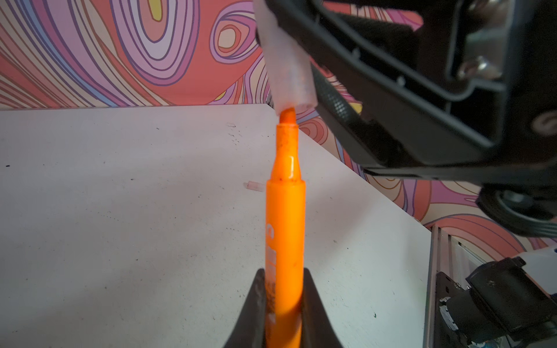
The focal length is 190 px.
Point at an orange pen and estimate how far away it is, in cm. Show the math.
Position in the image: (281, 328)
Endpoints: (265, 227), (304, 228)
Apparent size = sqrt((304 - 265)**2 + (228 - 227)**2) = 39 px
Physical size ~ 1.3 cm
Depth = focal length * physical size / apparent size = 190 * 1.3 / 39 = 6.3 cm
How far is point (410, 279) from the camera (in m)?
0.38
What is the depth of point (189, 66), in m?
0.54
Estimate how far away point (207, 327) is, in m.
0.22
